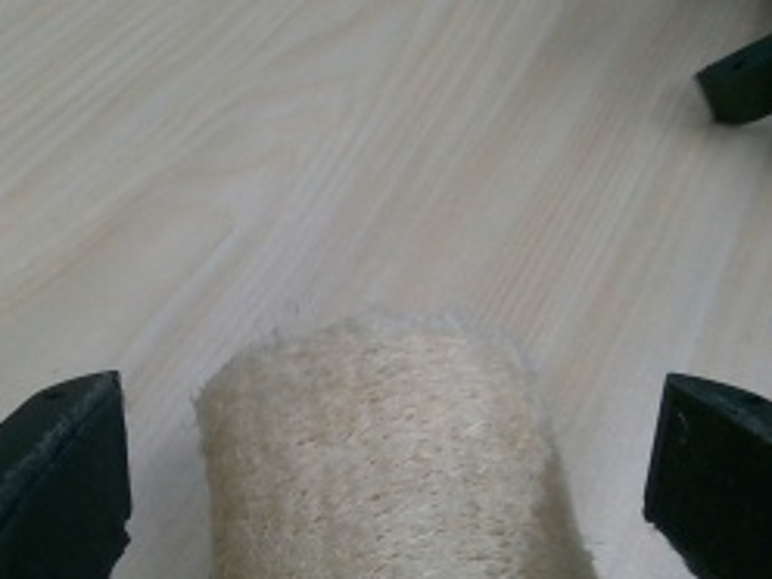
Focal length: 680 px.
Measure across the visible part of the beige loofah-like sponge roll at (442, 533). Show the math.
Actual size ~ 5.4 cm
Edge pixels: (216, 553), (570, 522)
Size in pixels = sqrt((570 - 216)**2 + (553 - 522)**2) = 355 px
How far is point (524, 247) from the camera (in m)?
0.19
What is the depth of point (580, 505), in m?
0.16
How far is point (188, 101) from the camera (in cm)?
21.0
